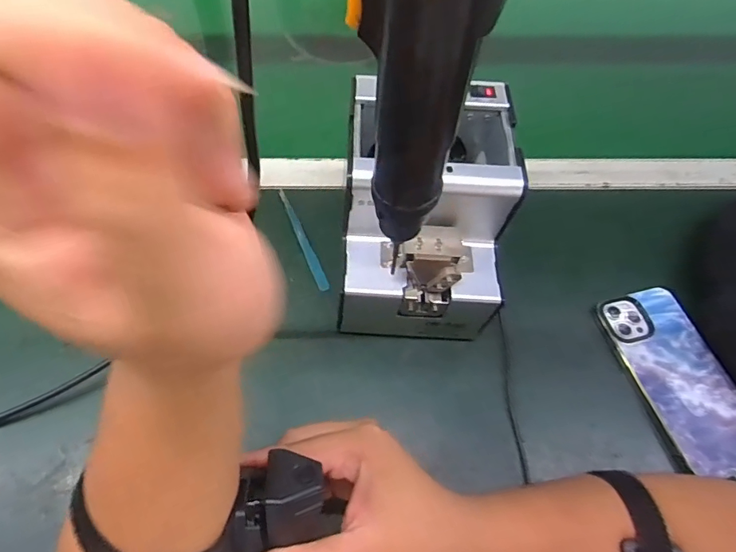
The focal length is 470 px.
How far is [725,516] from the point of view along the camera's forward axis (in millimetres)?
305

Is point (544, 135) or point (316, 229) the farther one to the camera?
point (544, 135)

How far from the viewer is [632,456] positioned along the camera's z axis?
15.85 inches

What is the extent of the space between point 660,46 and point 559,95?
0.328 m

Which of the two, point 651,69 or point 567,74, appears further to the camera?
point 567,74

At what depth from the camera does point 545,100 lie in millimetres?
1248

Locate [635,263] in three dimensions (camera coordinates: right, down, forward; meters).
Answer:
(0.273, -0.013, 0.511)

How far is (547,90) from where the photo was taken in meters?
1.229

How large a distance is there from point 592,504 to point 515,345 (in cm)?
15.5

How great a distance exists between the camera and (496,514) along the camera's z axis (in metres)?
0.286

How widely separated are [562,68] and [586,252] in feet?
2.576

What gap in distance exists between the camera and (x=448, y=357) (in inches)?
17.07

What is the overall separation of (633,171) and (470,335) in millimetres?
276

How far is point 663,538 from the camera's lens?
29.2 cm

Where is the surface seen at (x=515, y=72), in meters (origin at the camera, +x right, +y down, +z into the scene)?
(0.376, -0.527, 1.253)

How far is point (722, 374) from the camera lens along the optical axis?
43.3 centimetres

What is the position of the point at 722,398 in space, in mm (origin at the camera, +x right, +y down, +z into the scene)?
(294, 103, 424)

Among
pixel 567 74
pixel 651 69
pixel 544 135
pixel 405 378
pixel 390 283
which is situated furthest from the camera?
pixel 544 135

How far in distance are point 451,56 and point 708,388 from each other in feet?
1.345

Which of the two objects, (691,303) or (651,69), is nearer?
(691,303)

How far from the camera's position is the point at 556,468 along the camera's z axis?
39.0cm

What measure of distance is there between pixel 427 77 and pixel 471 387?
1.031ft

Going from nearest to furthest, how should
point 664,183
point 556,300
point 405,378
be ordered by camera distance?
point 405,378
point 556,300
point 664,183
